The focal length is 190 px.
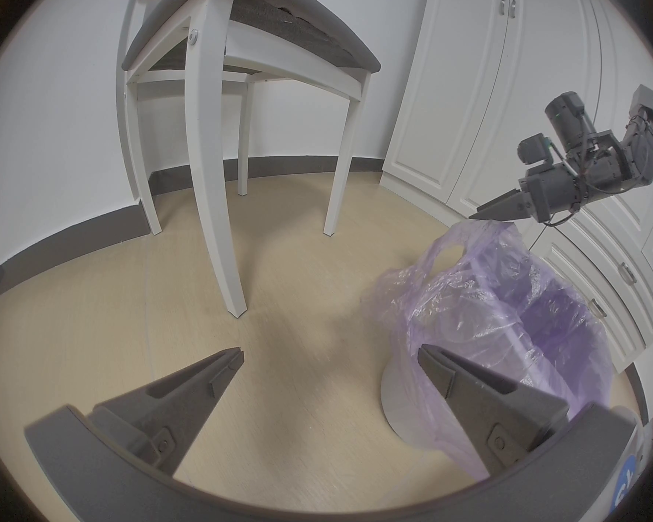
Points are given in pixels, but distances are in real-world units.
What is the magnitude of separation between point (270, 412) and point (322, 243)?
39.7 cm

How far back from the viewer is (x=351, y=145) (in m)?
0.389

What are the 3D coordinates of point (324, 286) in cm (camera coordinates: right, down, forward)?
(-0.4, 5.3, 40.3)

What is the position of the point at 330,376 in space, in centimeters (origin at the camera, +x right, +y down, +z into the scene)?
(0.5, 17.9, 26.9)

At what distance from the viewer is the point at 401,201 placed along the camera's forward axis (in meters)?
0.889

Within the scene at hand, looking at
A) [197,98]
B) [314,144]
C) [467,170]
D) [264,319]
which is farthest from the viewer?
[314,144]

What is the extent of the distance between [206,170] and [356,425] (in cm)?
36.1

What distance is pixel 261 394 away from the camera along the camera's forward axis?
0.756 feet

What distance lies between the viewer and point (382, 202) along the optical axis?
2.687 ft

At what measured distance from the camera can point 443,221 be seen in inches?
31.11

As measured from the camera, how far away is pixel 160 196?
0.553m

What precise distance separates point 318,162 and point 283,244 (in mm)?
663

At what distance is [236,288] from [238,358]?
0.205 m

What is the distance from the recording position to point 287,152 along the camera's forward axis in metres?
0.803

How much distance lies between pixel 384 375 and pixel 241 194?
69.3 centimetres

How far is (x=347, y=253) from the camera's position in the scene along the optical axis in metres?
0.504

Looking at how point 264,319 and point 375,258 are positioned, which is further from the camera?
point 375,258

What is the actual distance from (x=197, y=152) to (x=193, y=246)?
35.3cm

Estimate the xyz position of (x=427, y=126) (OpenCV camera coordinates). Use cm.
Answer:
(45.1, -59.8, 67.5)

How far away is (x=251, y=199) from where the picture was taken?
0.627 meters

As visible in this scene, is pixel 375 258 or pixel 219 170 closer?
pixel 219 170

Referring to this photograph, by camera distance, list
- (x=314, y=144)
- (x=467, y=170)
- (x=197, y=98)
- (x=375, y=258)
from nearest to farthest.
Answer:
(x=197, y=98) → (x=375, y=258) → (x=467, y=170) → (x=314, y=144)

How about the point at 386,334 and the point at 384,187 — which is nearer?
the point at 386,334
